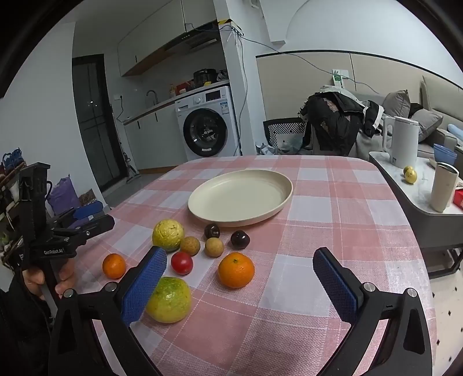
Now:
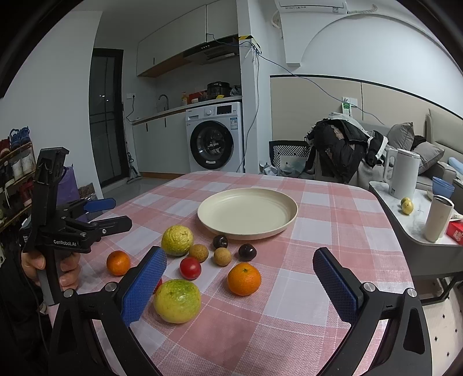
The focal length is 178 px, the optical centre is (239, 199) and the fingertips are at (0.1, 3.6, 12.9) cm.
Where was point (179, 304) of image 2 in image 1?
[165, 304]
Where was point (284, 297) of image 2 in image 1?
[282, 286]
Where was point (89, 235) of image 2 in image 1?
[73, 239]
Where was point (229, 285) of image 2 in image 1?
[220, 277]
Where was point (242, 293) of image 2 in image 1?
[234, 285]
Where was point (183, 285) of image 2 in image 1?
[169, 284]
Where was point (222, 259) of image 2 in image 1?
[213, 249]
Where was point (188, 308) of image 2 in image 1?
[176, 307]
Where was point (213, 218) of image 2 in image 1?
[204, 207]
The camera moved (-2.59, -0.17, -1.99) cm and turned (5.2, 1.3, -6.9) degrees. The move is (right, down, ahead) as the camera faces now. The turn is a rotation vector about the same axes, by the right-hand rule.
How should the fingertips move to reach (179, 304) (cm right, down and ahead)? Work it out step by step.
In image 1: (165, 304)
Lens distortion: too large to triangulate
Depth by eye ≈ 14.8 cm
Right of the camera ≈ -6.1 cm
Down from the camera ≈ 10.6 cm
From the fingertips = (right, down, depth) − fingertips = (-6.1, 10.6, 14.8) − (0.1, 3.6, 12.9) = (-6.2, 7.0, 1.9) cm
Between the fingers? no
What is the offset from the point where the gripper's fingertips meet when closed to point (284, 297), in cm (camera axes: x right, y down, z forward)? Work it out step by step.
In image 1: (282, 286)
Lens distortion: too large to triangulate
Depth by eye ≈ 19.7 cm
Right of the camera ≈ 5.8 cm
Down from the camera ≈ 12.6 cm
From the fingertips = (right, down, depth) − fingertips = (5.8, 12.6, 19.7) − (0.1, 3.6, 12.9) = (5.7, 9.0, 6.8) cm
Between the fingers? no
